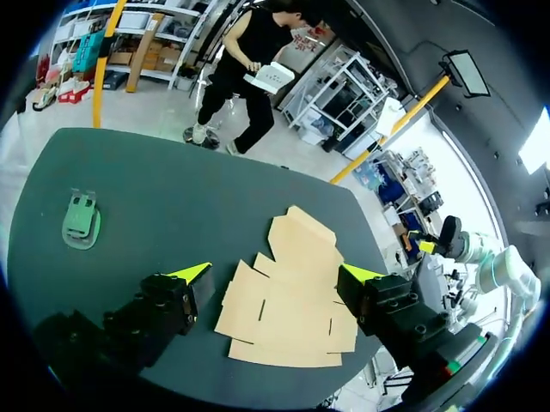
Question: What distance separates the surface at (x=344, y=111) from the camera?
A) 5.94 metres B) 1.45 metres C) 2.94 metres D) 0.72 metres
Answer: C

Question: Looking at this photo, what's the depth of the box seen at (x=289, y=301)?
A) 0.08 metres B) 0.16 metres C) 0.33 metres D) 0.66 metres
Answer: C

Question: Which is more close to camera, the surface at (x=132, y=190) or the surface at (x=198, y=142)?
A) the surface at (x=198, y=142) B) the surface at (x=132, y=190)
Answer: B

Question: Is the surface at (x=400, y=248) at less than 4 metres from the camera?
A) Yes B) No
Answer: A

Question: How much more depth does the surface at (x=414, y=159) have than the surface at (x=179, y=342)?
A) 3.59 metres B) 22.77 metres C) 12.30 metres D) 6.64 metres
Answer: A

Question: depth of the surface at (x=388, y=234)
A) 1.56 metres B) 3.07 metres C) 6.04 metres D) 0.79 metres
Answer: B

